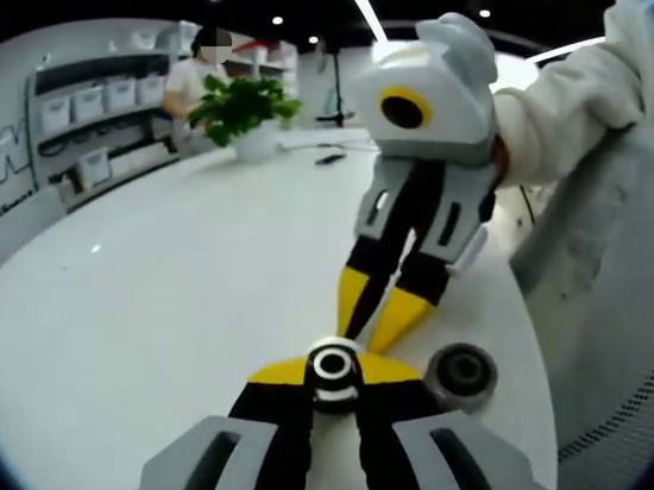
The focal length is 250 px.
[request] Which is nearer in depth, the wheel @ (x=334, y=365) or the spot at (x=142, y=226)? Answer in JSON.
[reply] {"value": "wheel @ (x=334, y=365)"}
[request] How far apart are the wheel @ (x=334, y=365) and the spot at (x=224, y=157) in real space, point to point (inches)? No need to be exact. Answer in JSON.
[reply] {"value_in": 40}
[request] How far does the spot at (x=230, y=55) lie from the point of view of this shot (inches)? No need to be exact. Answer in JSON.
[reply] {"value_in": 90}
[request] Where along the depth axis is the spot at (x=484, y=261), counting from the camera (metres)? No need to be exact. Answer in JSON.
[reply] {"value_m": 0.22}
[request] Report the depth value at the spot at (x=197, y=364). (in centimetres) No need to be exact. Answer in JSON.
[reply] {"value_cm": 14}
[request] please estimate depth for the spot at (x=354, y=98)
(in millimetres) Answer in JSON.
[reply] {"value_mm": 121}
